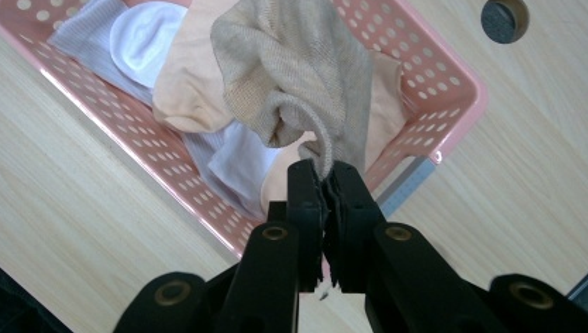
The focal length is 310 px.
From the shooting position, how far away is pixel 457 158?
0.305 meters

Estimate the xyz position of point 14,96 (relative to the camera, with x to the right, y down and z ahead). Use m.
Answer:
(-0.258, -0.064, 0.280)

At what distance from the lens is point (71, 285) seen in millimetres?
291

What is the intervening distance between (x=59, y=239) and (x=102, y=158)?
8.7 centimetres

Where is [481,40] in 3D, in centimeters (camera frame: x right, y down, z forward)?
(18.6, -12.5, 30.2)

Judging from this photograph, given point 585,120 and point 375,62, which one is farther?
point 585,120

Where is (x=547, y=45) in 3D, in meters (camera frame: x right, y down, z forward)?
(0.254, -0.121, 0.305)

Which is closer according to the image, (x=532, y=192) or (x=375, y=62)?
(x=375, y=62)

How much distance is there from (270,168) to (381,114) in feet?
0.381

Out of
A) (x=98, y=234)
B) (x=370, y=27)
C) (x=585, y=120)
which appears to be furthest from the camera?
(x=585, y=120)

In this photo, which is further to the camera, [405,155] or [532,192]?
[532,192]

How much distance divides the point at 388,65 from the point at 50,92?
1.021 ft

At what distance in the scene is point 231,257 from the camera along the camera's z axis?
29.7 cm

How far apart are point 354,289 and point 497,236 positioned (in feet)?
0.985

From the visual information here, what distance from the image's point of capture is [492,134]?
0.306 metres

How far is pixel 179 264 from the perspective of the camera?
0.967 ft

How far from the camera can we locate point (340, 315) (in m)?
0.305

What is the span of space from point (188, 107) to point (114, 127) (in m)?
0.067

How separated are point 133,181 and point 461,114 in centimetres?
28.7

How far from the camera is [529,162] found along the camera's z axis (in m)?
0.310

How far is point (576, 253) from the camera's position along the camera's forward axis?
1.040ft

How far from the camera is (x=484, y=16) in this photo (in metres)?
0.301

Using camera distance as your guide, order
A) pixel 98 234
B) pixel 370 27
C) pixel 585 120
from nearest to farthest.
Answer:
pixel 370 27, pixel 98 234, pixel 585 120
